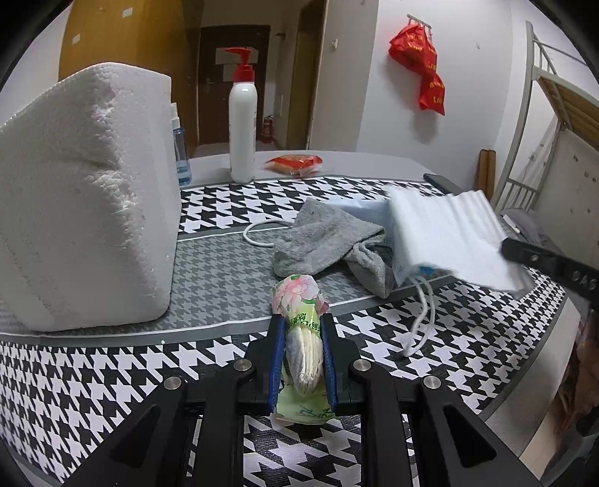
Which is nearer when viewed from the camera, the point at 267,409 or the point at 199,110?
the point at 267,409

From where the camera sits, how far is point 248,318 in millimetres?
150

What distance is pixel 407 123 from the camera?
124.1cm

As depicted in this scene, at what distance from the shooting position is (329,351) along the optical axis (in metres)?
0.081

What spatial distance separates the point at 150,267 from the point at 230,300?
0.064 meters

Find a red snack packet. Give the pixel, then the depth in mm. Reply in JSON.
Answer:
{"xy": [296, 163], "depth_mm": 345}

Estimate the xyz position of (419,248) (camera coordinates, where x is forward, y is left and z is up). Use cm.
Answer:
(14.1, -8.0, -0.2)

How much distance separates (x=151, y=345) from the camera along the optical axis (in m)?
0.121

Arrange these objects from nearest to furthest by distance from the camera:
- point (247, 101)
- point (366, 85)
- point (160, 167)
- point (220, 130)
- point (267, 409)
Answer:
point (267, 409) < point (160, 167) < point (247, 101) < point (366, 85) < point (220, 130)

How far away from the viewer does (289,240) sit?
6.92 inches

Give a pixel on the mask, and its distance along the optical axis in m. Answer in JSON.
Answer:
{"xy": [450, 240], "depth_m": 0.148}

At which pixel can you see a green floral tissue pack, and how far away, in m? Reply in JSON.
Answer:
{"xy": [301, 319], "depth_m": 0.105}

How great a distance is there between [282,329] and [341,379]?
3.9 centimetres

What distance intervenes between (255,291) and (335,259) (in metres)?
0.068

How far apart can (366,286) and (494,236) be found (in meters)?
0.126

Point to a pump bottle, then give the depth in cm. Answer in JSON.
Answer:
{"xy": [242, 127], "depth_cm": 26.9}

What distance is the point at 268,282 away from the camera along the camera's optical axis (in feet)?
0.584

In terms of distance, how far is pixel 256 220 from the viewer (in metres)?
0.247

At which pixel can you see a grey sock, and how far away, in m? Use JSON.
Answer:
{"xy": [329, 240], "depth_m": 0.193}

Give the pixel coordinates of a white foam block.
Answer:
(81, 198)

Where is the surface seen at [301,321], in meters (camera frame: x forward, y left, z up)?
(0.103, -0.001, -0.036)

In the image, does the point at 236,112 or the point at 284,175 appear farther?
the point at 284,175

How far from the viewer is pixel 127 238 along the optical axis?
96mm
